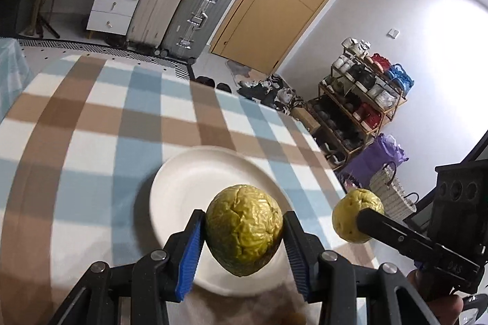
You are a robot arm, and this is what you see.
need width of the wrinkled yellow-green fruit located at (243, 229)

I'd say 4.3 centimeters.

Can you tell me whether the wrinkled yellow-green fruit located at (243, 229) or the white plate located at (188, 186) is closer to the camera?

That would be the wrinkled yellow-green fruit.

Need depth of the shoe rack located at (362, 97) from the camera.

Close to 147.6 centimeters.

